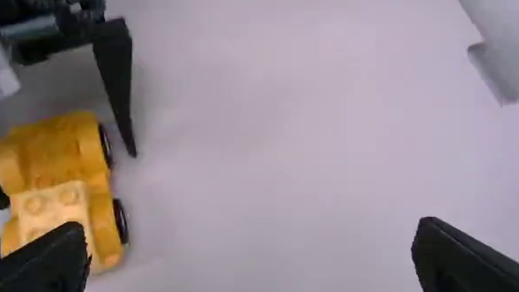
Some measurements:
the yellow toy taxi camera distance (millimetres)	198
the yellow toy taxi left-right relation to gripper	left
